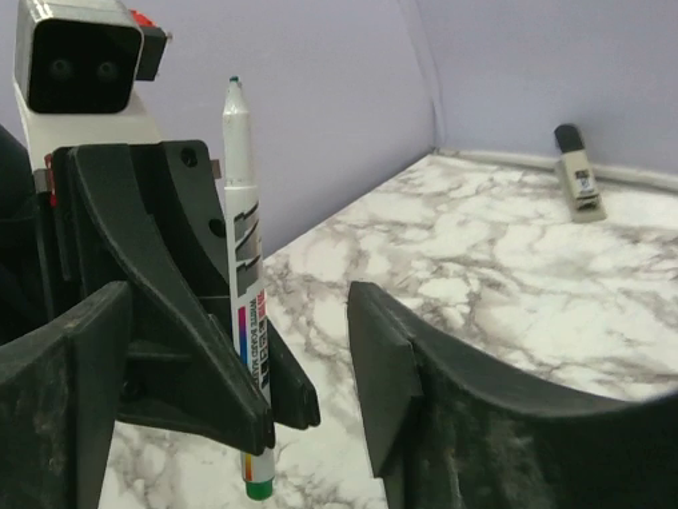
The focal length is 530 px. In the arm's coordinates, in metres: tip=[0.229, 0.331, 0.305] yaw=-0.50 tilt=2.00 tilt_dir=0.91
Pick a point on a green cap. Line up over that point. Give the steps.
Green cap: pixel (256, 490)
Where the gripper would land: (259, 336)
Error right in the picture ≈ -0.017 m
Error up in the picture ≈ -0.012 m
Picture right, in the arm's axes = (cos(yaw), sin(yaw)) = (cos(-0.50), sin(-0.50)) = (0.878, -0.479)
Picture up, in the arm's axes = (-sin(yaw), cos(yaw)) = (0.479, 0.878)
Move = error right × picture right + error up × picture up = -0.017 × (0.878, -0.479) + (-0.012) × (0.479, 0.878) = (-0.021, -0.002) m
New position = tip + move = (0.229, 0.331) + (-0.021, -0.002) = (0.208, 0.329) m
Length of the move = √((-0.021)² + (-0.002)²) = 0.021 m
Lined up to begin with (within 0.02 m)? 0.021 ≥ 0.02, so no
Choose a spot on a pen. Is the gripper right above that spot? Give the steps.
Pen: pixel (242, 191)
Where the gripper would land: (259, 336)
Error right in the picture ≈ 0.009 m (measured in the arm's xy plane; from this camera angle, the point appears left of the landing spot)
Error up in the picture ≈ 0.013 m
Picture right, in the arm's axes = (cos(yaw), sin(yaw)) = (cos(-0.50), sin(-0.50)) = (0.878, -0.479)
Picture up, in the arm's axes = (-sin(yaw), cos(yaw)) = (0.479, 0.878)
Move = error right × picture right + error up × picture up = 0.009 × (0.878, -0.479) + 0.013 × (0.479, 0.878) = (0.014, 0.007) m
New position = tip + move = (0.229, 0.331) + (0.014, 0.007) = (0.243, 0.338) m
Length of the move = √(0.014² + 0.007²) = 0.016 m
Lined up (within 0.02 m)? 0.016 < 0.02, so yes
